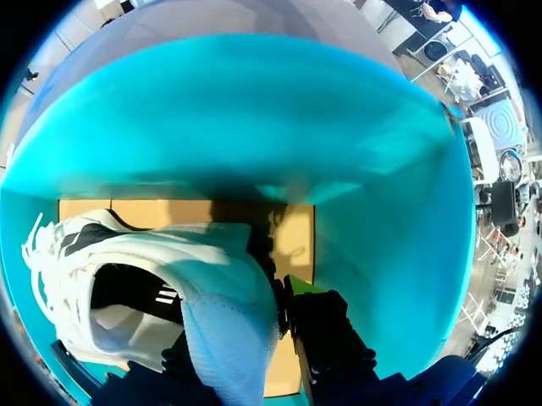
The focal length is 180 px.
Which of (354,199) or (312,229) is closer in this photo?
(354,199)

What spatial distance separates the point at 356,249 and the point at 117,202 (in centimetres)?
21.8

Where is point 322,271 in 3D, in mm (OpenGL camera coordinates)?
(45, -55, -140)

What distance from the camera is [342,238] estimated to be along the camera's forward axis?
0.361ft

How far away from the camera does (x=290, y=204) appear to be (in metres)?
0.157

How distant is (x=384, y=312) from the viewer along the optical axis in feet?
0.196

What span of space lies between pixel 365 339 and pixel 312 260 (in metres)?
0.095

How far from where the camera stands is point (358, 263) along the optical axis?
8.9 centimetres

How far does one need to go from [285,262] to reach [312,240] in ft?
0.103

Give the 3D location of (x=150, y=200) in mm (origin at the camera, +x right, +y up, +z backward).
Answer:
(-114, 6, -145)

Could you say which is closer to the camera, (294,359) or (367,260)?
(367,260)

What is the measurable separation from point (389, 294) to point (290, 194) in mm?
90

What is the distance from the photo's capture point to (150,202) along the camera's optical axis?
0.474 ft

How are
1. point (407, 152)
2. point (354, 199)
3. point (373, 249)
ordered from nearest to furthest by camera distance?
point (407, 152) < point (373, 249) < point (354, 199)

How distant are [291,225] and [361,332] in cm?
10.7

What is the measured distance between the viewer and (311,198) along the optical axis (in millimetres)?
134

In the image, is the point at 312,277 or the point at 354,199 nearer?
the point at 354,199

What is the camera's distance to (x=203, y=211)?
5.92 inches

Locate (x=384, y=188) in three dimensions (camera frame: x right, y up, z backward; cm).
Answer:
(5.2, 0.8, -6.9)

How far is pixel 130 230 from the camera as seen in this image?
0.452 ft

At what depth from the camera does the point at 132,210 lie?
14.1cm

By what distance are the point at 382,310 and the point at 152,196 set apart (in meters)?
0.187

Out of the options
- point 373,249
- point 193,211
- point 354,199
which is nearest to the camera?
point 373,249
